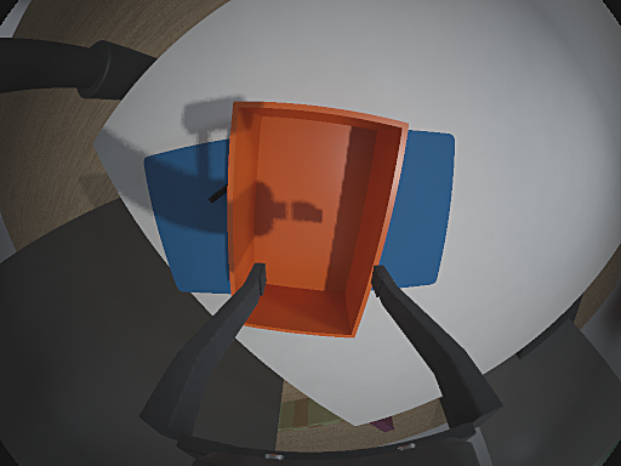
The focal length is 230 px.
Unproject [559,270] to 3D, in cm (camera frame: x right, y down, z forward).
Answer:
(53.5, 7.9, 28.6)

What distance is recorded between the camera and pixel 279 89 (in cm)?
20.7

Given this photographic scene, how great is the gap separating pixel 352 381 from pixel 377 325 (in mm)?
166

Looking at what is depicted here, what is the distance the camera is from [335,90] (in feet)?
0.676

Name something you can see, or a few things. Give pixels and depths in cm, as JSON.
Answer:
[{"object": "bin", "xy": [311, 210], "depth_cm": 25.4}]

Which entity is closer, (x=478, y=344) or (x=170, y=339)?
(x=478, y=344)

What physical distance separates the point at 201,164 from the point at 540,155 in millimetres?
469

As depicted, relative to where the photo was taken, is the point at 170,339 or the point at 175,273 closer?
the point at 175,273

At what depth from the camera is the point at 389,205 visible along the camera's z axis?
0.563ft

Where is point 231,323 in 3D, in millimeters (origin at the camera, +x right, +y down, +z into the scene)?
(-39, 45, 105)

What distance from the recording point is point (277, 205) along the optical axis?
25.2cm

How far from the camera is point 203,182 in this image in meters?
0.246

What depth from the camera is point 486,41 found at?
6.29 inches

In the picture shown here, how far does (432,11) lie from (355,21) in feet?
0.332

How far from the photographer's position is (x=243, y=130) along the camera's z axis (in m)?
0.167

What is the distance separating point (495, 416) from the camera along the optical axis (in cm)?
68.3

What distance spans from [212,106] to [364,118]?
0.169m

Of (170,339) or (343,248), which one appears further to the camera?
(170,339)
